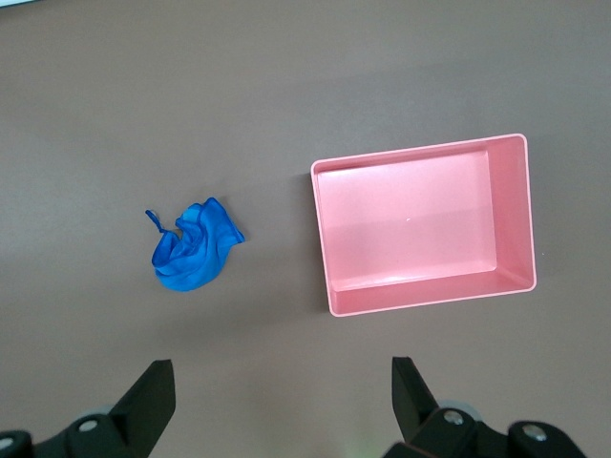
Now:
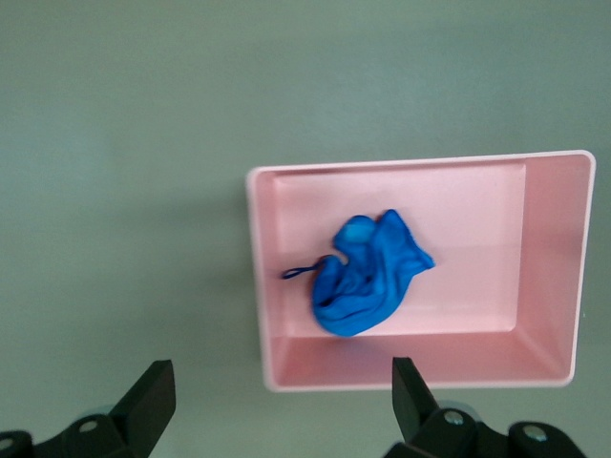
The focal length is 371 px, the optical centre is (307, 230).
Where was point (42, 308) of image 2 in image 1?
[144, 289]
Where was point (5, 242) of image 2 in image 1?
[117, 239]
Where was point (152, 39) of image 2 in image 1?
[227, 87]
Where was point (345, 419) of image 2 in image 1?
[380, 355]
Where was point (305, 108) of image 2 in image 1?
[335, 125]
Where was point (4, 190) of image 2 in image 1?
[118, 200]
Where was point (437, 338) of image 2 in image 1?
[442, 280]
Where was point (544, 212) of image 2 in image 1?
[503, 179]
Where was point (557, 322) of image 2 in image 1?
[521, 252]
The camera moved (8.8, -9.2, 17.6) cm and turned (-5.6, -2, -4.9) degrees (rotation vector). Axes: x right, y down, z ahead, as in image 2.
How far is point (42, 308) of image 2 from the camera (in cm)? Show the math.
Match in image 1: (144, 289)
Lens distortion: small
Without the rotation = (144, 289) rotated by (5.6, 2, 4.9) degrees = (158, 239)
Disparity in x = 158 - 42 = 116 px
Pixels from centre = 158 - 307 = -149 px
Depth = (focal length · move right - pixels from centre · move ahead) / disparity = (371 · 8.8 - (-149) · 17.6) / 116 = (3264.8 - (-2622.4)) / 116 = 5887.2 / 116 = 50.8 cm
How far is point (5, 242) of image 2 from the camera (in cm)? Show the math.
Match in image 1: (117, 239)
Lens distortion: small
Without the rotation = (117, 239) rotated by (5.6, 2, 4.9) degrees = (134, 187)
Disparity in x = 134 - 5 = 129 px
Pixels from centre = 134 - 307 = -173 px
Depth = (focal length · move right - pixels from centre · move ahead) / disparity = (371 · 8.8 - (-173) · 17.6) / 129 = (3264.8 - (-3044.8)) / 129 = 6309.6 / 129 = 48.9 cm
